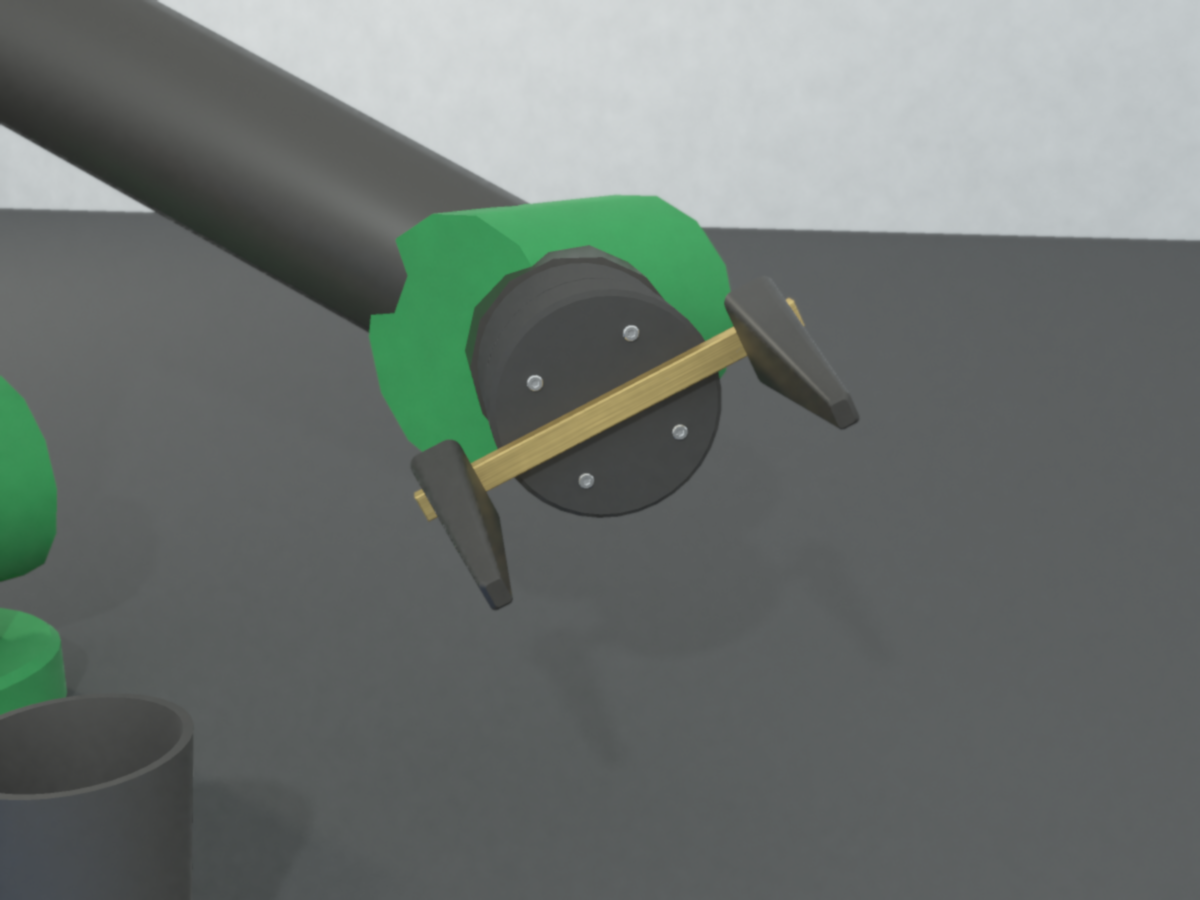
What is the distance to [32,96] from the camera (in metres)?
0.575

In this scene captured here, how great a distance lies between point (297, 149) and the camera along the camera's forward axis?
556 millimetres

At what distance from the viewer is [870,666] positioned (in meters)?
0.719

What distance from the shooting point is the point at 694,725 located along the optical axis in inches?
25.81

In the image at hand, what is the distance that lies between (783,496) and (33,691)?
0.546 m

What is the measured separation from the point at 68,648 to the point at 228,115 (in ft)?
1.123

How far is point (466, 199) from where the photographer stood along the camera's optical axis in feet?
1.827

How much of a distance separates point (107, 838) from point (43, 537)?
12.32 inches

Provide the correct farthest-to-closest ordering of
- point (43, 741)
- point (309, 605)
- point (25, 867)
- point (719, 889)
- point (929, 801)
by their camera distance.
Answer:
point (309, 605) → point (929, 801) → point (719, 889) → point (43, 741) → point (25, 867)

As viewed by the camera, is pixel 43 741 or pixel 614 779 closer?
pixel 43 741

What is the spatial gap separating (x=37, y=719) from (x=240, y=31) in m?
3.314

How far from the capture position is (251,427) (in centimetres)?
126.5

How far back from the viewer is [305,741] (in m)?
0.646

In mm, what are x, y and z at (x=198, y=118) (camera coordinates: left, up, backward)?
(159, 131, -559)

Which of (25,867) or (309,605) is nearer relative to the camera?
(25,867)

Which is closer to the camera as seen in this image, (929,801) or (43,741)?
(43,741)

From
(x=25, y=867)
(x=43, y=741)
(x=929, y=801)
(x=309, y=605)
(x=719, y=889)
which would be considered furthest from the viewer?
(x=309, y=605)

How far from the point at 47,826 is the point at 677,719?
34.2 centimetres

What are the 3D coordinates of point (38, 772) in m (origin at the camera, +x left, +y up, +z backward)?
(0.170, -0.098, -0.429)

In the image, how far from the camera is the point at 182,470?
1122 millimetres

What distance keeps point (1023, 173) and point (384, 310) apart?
240.3 centimetres

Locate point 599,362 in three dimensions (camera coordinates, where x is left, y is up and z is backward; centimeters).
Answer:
(0.0, 2.8, -44.7)

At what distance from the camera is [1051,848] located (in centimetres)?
54.5
